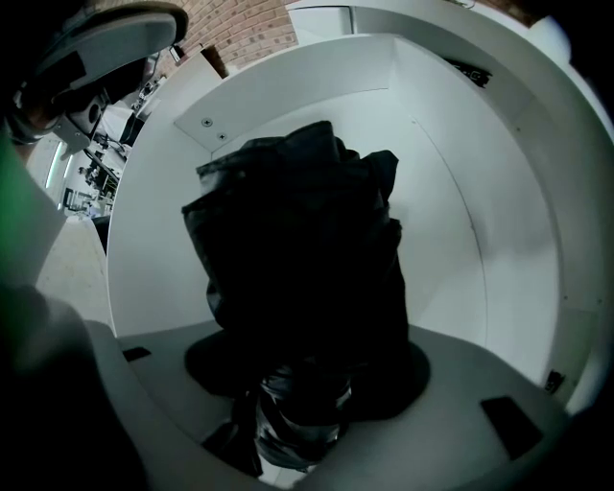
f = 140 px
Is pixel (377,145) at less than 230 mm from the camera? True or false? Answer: True
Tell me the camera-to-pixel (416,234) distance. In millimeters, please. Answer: ~110 mm
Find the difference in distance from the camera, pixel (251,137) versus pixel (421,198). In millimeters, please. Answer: ~57 mm
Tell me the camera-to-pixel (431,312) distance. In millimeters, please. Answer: ~98 mm
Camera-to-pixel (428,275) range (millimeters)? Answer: ~103 mm
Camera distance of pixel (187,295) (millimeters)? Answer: ~118 mm
